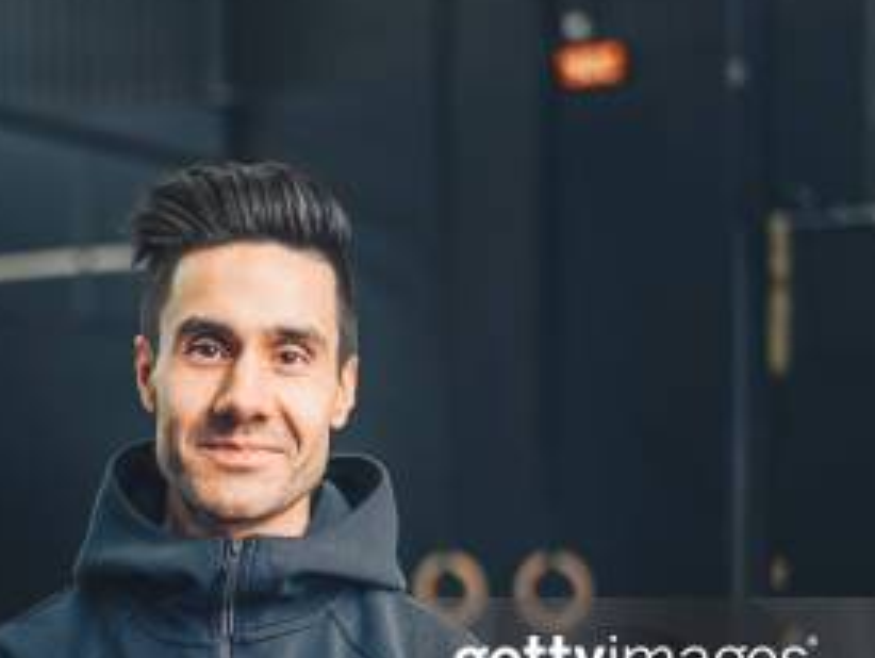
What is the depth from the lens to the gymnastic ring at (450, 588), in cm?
423.8
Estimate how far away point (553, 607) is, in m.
3.875
